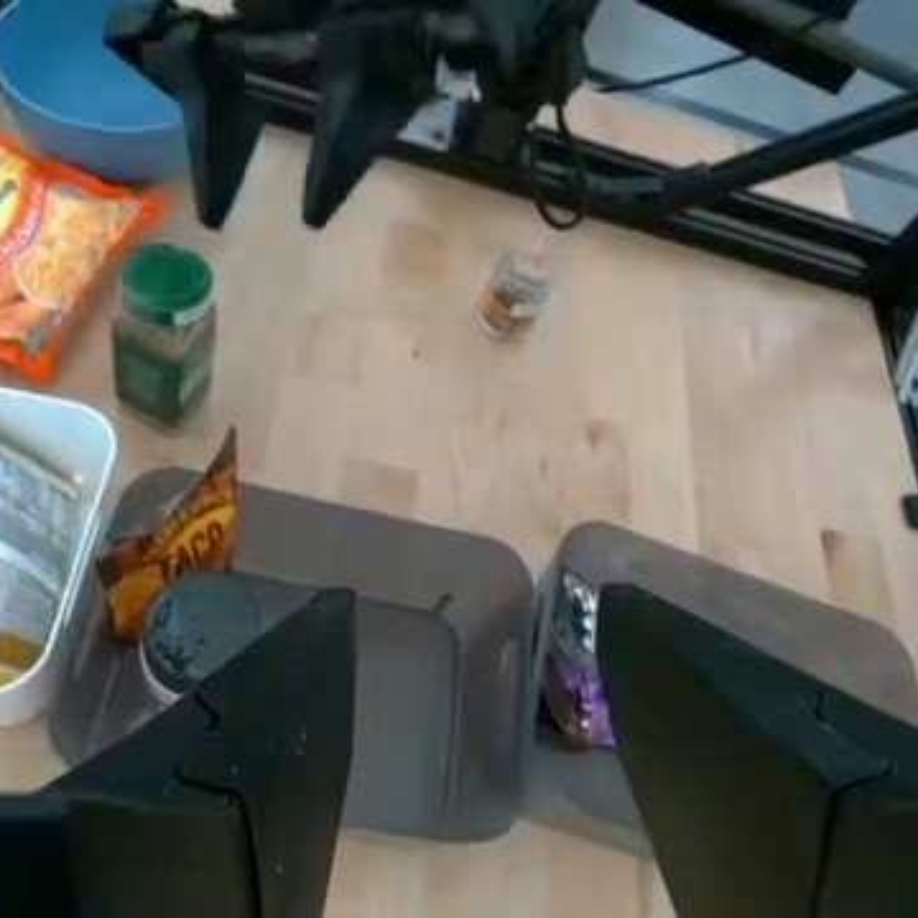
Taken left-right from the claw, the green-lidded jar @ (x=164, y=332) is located 12 centimeters to the left.
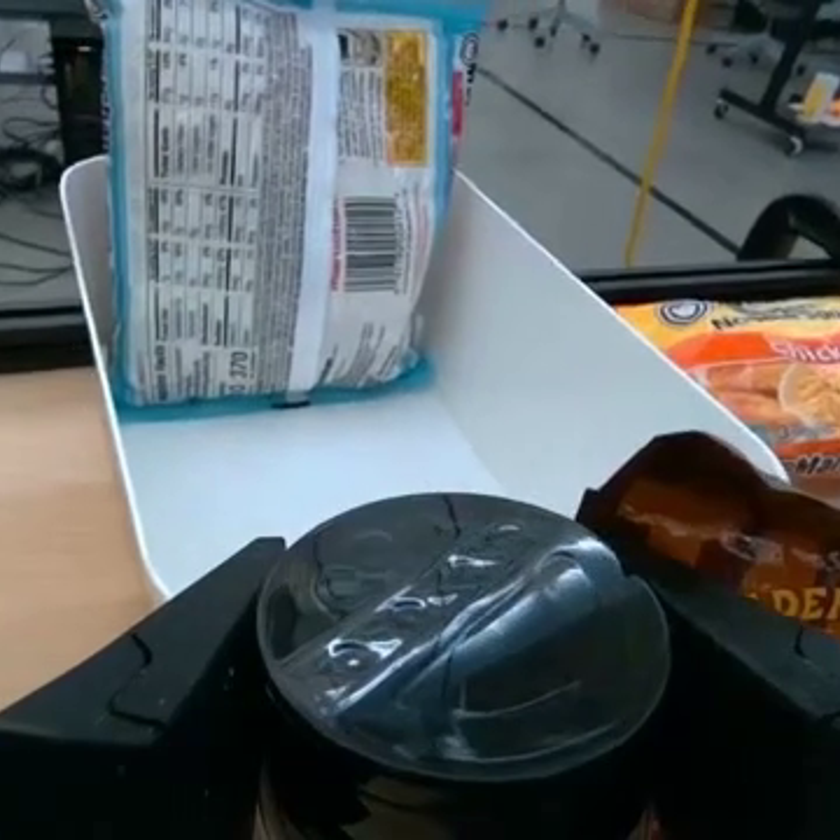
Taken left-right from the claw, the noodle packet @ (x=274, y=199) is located 4 centimeters to the left.
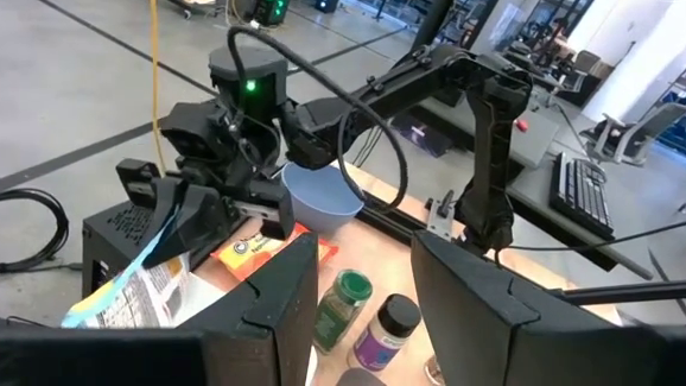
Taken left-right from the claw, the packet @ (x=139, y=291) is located 16 centimeters to the left.
